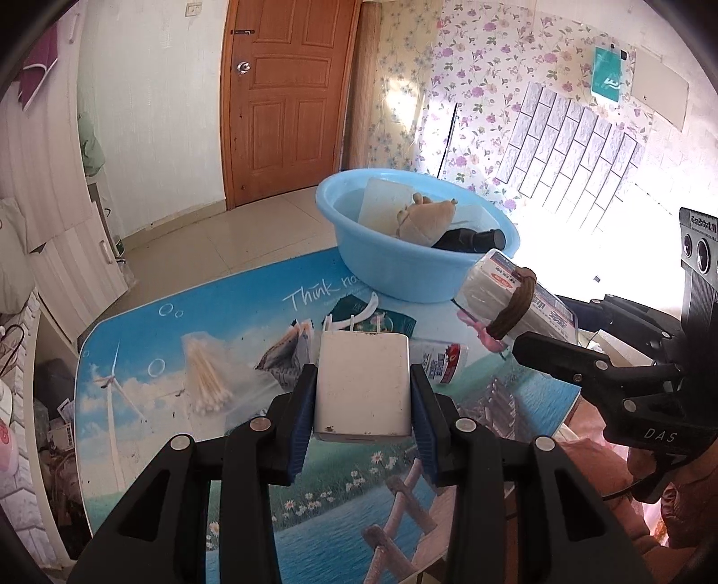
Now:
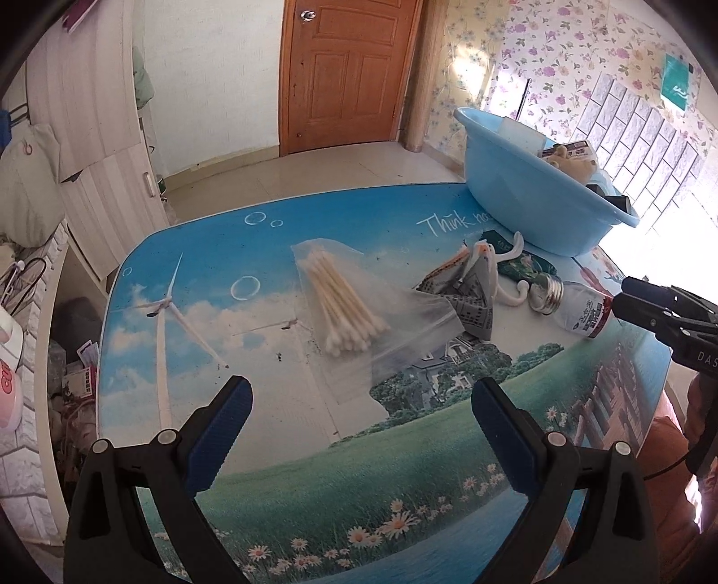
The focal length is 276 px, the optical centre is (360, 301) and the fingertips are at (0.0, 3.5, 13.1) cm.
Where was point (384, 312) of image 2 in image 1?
[233, 383]
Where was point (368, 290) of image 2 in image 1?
[223, 369]
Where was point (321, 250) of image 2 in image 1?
[196, 342]
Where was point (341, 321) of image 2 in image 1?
[203, 392]
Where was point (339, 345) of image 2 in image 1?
[204, 408]
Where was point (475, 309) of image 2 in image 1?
[292, 379]
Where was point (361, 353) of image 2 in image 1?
[217, 412]
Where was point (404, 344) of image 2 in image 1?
[243, 404]
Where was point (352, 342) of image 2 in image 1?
[210, 406]
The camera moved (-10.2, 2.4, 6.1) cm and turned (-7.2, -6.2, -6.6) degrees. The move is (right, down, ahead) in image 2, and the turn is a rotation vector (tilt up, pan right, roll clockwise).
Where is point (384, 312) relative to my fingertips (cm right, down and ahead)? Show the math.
Same point in image 1: (233, 383)
Lens distortion: too large to triangulate
Depth by eye ≈ 15.5 cm
Right of the camera = (x − centre x) × depth ÷ focal length = (384 − 360) × 15.5 ÷ 276 = 1.3 cm
Down from the camera = (y − centre y) × depth ÷ focal length = (312 − 301) × 15.5 ÷ 276 = 0.6 cm
From the fingertips = (right, down, depth) − fingertips = (1.3, 0.6, 15.5) − (0.0, 3.5, 13.1) = (1.3, -2.9, 2.4) cm
Would closing now pinch that exact spot? no
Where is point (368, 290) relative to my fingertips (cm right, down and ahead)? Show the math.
Same point in image 1: (223, 369)
Lens distortion: too large to triangulate
Depth by eye ≈ 16.3 cm
Right of the camera = (x − centre x) × depth ÷ focal length = (368 − 360) × 16.3 ÷ 276 = 0.5 cm
Down from the camera = (y − centre y) × depth ÷ focal length = (290 − 301) × 16.3 ÷ 276 = -0.6 cm
From the fingertips = (right, down, depth) − fingertips = (0.5, -0.6, 16.3) − (0.0, 3.5, 13.1) = (0.5, -4.1, 3.2) cm
Would closing now pinch that exact spot? no
